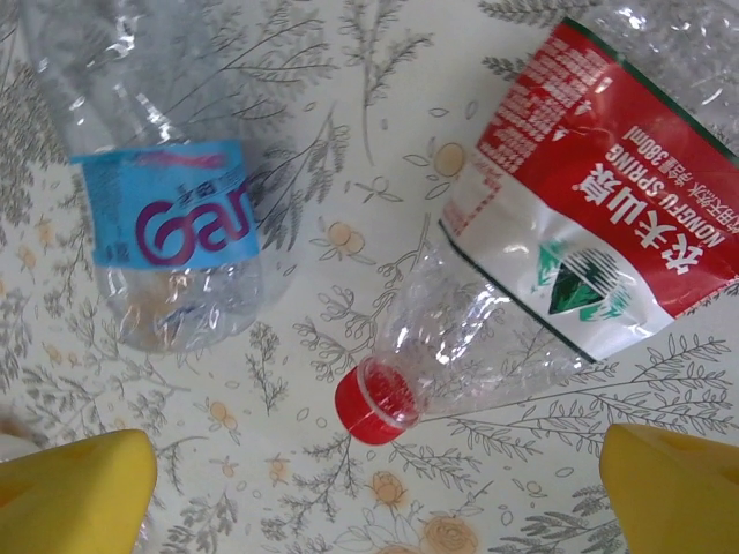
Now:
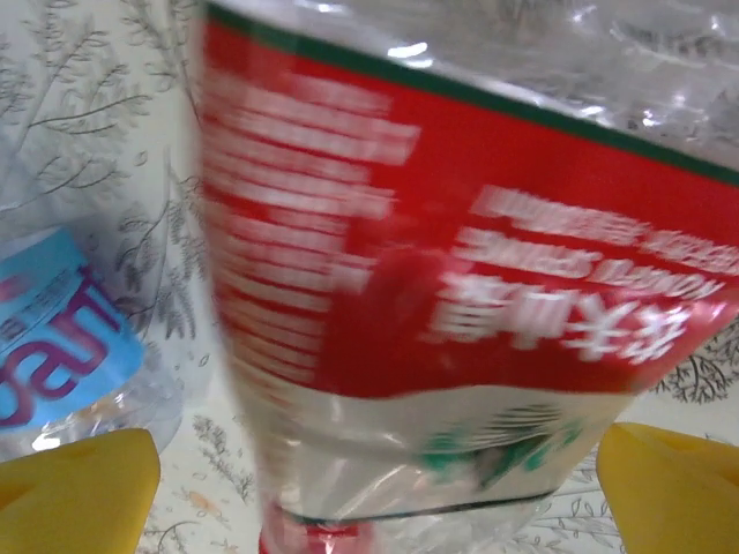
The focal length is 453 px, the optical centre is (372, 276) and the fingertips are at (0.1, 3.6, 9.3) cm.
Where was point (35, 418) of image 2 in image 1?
[189, 261]
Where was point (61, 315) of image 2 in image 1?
[234, 192]
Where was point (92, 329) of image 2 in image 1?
[246, 211]
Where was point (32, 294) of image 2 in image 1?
[225, 171]
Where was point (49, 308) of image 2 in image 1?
[230, 184]
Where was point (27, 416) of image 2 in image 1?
[184, 259]
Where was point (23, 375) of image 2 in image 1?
[197, 226]
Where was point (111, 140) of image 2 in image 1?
[291, 90]
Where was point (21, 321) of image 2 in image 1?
[214, 186]
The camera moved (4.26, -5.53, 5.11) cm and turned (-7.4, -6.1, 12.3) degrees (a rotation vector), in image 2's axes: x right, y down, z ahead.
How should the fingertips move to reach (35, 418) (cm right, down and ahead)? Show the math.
In image 1: (189, 261)
Lens distortion: small
With the camera's turn undone = (189, 261) rotated by (7.4, 6.1, -12.3) degrees = (236, 237)
Parallax in x = 236 - 35 = 201 px
Pixels from centre = 236 - 372 = -136 px
Depth = (focal length · move right - pixels from centre · move ahead) / parallax = (453 · 4.26 - (-136) · 5.11) / 201 = (1929.78 - (-694.96)) / 201 = 2624.74 / 201 = 13.1 cm
Right of the camera ≈ -10.0 cm
Down from the camera ≈ 4.1 cm
Offset = (right, down, depth) - fingertips = (-10.0, 4.1, 13.1) - (0.1, 3.6, 9.3) = (-10.1, 0.5, 3.8) cm
Would closing now pinch that exact spot? no
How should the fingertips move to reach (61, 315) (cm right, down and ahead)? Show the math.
In image 1: (234, 192)
Lens distortion: small
With the camera's turn undone = (234, 192) rotated by (7.4, 6.1, -12.3) degrees = (261, 160)
Parallax in x = 261 - 61 = 200 px
Pixels from centre = 261 - 372 = -111 px
Depth = (focal length · move right - pixels from centre · move ahead) / parallax = (453 · 4.26 - (-111) · 5.11) / 200 = (1929.78 - (-567.21)) / 200 = 2496.99 / 200 = 12.5 cm
Right of the camera = (x - centre x) · depth / focal length = (61 - 372) · 12.5 / 453 = -8.6 cm
Down from the camera = (y - centre y) · depth / focal length = (315 - 276) · 12.5 / 453 = 1.1 cm
Offset = (right, down, depth) - fingertips = (-8.6, 1.1, 12.5) - (0.1, 3.6, 9.3) = (-8.7, -2.5, 3.2) cm
Would closing now pinch that exact spot? no
